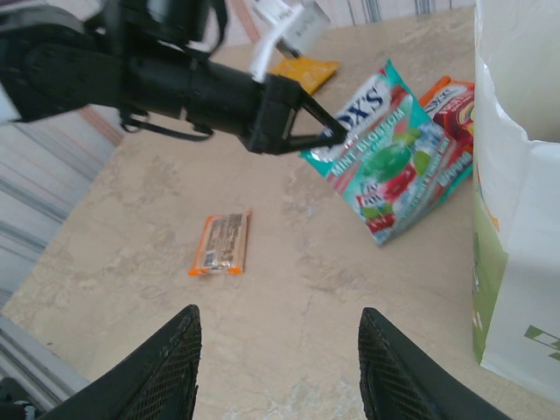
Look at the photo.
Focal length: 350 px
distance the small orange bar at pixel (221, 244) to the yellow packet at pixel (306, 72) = 340mm
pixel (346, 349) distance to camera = 342mm
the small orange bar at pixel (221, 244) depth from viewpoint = 466mm
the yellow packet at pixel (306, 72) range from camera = 600mm
